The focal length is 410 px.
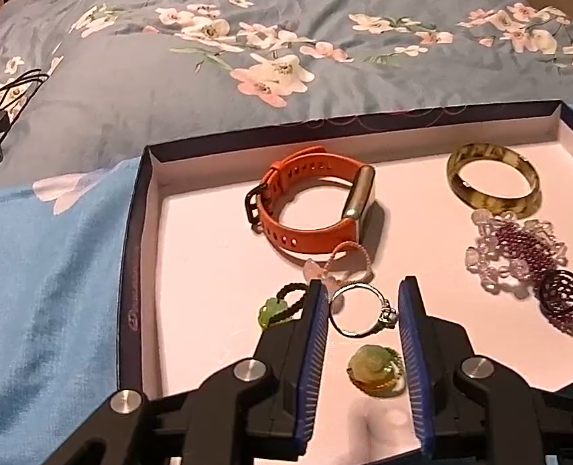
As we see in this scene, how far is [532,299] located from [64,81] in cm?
52.6

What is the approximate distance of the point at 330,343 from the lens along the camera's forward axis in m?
0.175

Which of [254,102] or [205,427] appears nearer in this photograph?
[205,427]

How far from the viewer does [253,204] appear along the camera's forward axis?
0.218m

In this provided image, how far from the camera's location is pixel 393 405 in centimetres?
15.3

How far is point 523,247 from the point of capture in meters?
0.183

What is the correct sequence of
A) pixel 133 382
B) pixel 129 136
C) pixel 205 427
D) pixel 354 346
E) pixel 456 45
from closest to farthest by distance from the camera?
1. pixel 205 427
2. pixel 133 382
3. pixel 354 346
4. pixel 129 136
5. pixel 456 45

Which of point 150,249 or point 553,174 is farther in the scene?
point 553,174

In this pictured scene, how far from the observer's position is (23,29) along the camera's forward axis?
85.3cm

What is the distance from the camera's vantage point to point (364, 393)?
6.22 inches

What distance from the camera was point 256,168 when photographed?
24.6 centimetres

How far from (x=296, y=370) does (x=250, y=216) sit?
0.139 m

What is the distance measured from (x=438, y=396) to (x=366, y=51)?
0.648 metres

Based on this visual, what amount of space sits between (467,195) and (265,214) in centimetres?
11.7

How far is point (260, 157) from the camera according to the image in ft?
0.800

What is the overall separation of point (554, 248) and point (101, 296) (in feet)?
0.785

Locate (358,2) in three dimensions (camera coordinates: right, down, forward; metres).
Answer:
(0.150, -0.526, 0.831)

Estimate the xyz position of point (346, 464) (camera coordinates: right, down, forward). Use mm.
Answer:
(19, 89, 138)

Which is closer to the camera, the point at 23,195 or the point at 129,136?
the point at 23,195

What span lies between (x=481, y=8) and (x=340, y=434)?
93.0 centimetres

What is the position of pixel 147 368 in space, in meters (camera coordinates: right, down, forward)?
(-0.059, 0.057, 0.159)

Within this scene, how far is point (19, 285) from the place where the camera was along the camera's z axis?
19.7 centimetres

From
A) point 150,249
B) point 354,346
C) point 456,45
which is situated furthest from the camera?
point 456,45
